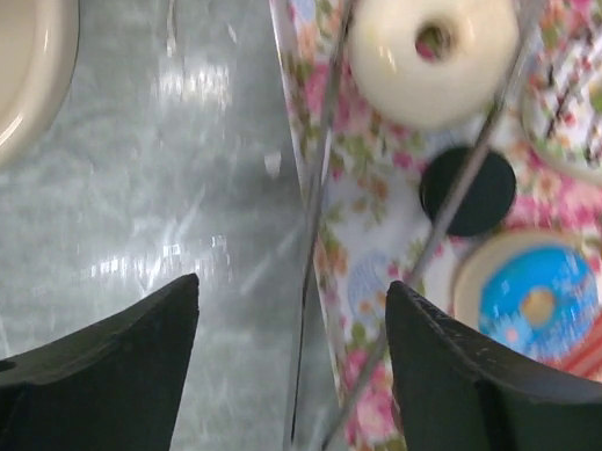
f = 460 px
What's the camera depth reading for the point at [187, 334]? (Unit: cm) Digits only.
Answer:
13.8
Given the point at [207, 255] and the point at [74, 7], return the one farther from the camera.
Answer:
point at [207, 255]
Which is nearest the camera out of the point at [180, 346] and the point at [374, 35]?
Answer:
point at [180, 346]
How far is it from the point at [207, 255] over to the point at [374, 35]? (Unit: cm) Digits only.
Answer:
12.8
